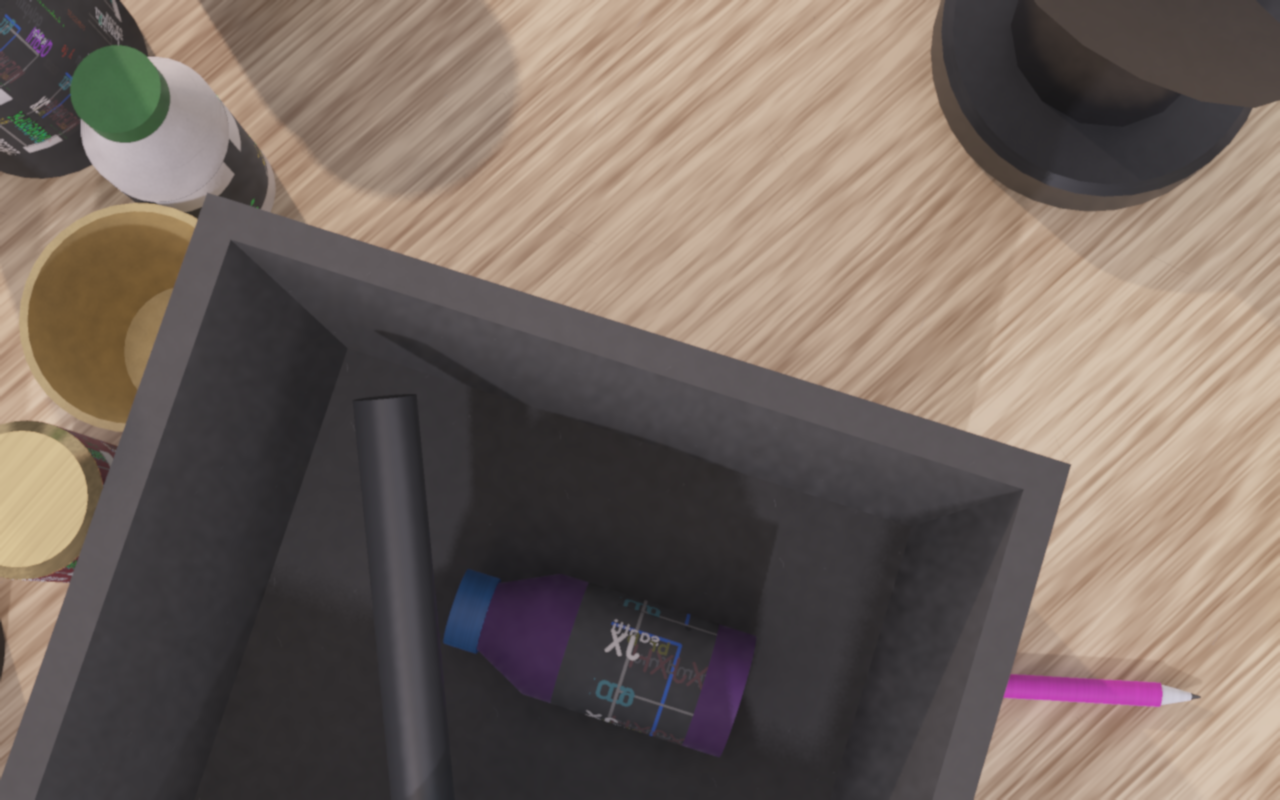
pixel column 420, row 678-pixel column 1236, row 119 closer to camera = Pixel column 420, row 678
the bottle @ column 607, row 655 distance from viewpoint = 0.688 m
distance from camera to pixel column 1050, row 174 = 0.727 m
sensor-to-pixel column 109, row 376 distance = 0.727 m
